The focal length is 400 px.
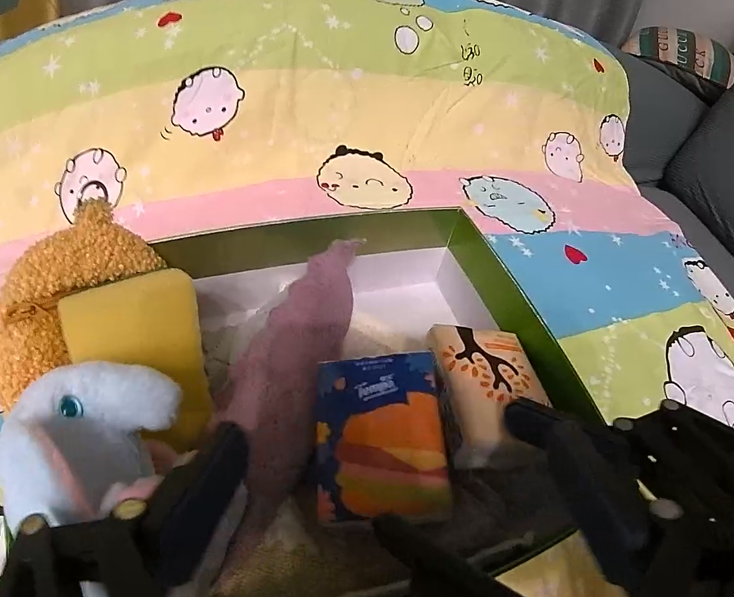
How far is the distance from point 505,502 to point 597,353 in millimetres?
183

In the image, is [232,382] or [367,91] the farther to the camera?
[367,91]

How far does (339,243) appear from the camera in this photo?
216 millimetres

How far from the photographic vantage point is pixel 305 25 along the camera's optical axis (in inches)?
13.20

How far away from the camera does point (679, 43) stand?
580mm

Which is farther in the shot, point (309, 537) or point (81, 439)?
point (309, 537)

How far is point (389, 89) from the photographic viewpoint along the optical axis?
391mm

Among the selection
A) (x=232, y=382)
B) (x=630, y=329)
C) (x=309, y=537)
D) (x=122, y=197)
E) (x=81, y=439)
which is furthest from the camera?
(x=122, y=197)

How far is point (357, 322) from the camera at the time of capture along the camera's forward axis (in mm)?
265

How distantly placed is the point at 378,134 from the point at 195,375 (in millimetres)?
332

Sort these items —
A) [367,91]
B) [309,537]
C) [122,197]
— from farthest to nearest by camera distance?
1. [367,91]
2. [122,197]
3. [309,537]

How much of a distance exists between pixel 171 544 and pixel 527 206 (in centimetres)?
42.0

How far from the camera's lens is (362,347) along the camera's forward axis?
0.251m

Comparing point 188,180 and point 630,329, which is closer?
point 630,329

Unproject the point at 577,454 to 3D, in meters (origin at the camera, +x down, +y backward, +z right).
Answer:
(0.036, -0.079, 0.049)

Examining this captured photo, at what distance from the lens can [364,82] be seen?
0.379 metres

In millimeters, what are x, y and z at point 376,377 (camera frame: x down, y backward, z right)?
(33, -164, 4)

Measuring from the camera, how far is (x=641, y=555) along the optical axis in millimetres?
50

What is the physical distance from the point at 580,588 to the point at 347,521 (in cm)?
15.1

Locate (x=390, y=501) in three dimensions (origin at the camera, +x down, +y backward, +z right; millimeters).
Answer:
(73, -131, 7)

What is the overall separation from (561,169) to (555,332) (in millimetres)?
309

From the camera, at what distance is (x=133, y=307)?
14.6 cm

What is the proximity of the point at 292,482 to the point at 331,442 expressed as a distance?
27 mm
